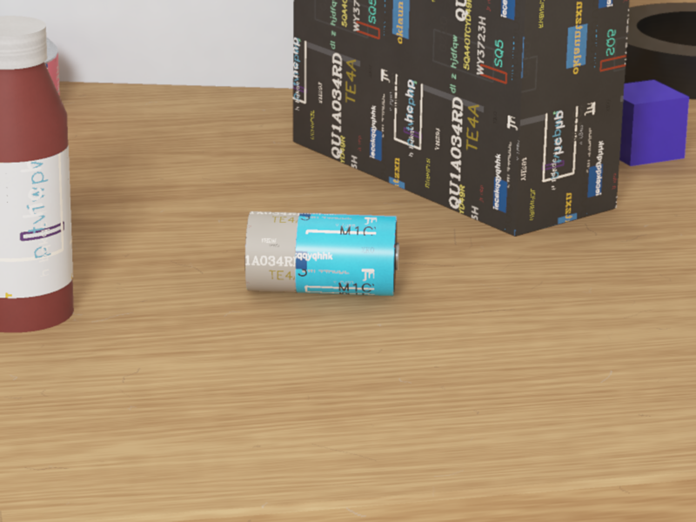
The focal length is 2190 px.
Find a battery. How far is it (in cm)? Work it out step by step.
Location: (321, 253)
Opposite edges: (245, 251), (399, 256)
Span in the image = √((399 - 245)² + (256 - 251)²) = 154 px
Real span ≈ 6.3 cm
Distance = focal length × real span / span in the image = 2190 × 6.3 / 154 = 89.6 cm
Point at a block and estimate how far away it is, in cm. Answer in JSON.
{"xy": [652, 123], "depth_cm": 106.6}
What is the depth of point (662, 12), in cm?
124.9
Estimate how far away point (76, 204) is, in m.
1.01
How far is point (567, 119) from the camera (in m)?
0.97
